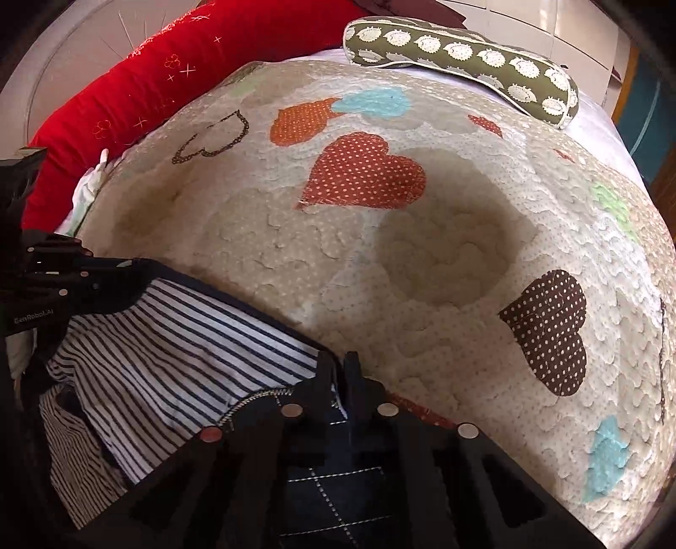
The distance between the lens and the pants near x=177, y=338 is 13.5 cm.
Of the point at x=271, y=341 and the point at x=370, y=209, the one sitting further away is the point at x=370, y=209.
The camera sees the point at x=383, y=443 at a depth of 6.8 cm.
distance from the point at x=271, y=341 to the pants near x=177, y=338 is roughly 6.4 cm
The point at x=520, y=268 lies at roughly 12.5 cm from the camera.
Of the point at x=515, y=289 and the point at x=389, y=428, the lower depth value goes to the point at x=389, y=428.
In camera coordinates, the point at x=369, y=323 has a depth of 12.6 cm.
